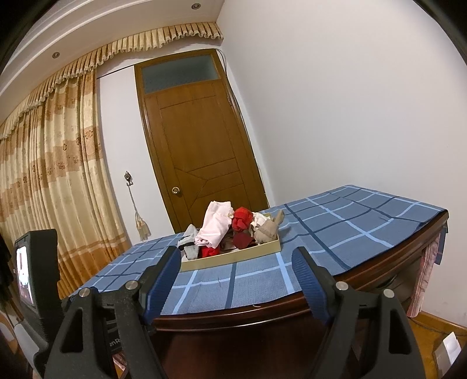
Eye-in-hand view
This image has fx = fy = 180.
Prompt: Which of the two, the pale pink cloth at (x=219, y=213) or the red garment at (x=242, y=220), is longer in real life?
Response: pale pink cloth

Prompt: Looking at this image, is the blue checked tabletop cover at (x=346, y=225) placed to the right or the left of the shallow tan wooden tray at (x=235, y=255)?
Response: right

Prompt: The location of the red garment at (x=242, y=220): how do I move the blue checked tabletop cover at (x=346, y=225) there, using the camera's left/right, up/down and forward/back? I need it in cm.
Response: left: 26.5, up: 1.2, forward: 8.0

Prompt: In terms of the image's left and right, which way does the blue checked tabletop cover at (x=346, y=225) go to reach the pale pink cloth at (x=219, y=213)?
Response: left

